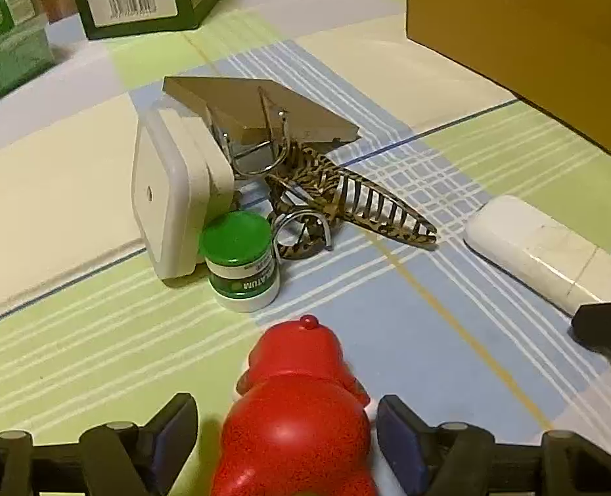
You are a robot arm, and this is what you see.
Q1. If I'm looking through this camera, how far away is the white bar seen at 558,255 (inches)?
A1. 8

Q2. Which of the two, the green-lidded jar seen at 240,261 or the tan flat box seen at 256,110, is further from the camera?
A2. tan flat box

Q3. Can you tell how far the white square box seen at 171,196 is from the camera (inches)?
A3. 7

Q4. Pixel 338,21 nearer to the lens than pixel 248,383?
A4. No.

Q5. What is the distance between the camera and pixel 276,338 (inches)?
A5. 6

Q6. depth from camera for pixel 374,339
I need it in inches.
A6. 8

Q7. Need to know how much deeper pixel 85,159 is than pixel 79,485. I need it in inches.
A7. 8

